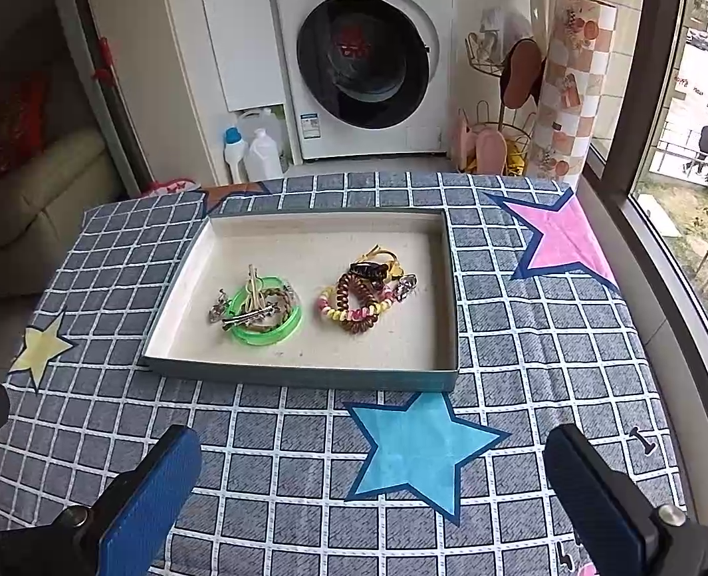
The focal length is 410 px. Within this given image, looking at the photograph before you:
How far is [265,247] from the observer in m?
0.481

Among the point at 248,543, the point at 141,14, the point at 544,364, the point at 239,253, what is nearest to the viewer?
the point at 248,543

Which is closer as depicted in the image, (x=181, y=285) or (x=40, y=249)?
(x=181, y=285)

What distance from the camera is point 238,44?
1.259 meters

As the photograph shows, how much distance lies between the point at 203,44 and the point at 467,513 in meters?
1.517

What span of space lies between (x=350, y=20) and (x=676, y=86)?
1008 mm

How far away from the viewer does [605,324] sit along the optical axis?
0.367m

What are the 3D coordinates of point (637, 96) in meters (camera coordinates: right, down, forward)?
(0.806, -0.573, 0.878)

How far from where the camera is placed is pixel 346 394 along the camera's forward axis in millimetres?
347

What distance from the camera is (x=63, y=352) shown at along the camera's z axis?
1.333 ft

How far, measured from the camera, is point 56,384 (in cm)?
37.5

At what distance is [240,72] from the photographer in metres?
1.344

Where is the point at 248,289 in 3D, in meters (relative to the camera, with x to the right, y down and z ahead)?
(-0.108, 0.001, 0.412)

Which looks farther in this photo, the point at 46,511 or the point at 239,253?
the point at 239,253

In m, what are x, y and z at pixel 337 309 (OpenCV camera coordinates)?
(-0.016, 0.021, 0.399)

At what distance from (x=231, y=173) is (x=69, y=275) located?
1.073 m

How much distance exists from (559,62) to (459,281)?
829mm

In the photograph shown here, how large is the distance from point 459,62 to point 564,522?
1.451 m

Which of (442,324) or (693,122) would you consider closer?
(442,324)

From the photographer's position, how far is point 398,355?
36.4 cm

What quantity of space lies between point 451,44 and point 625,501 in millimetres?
1503

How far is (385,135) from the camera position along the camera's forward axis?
4.993ft

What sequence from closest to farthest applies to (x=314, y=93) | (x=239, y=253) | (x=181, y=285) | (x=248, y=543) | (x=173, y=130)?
(x=248, y=543) < (x=181, y=285) < (x=239, y=253) < (x=173, y=130) < (x=314, y=93)
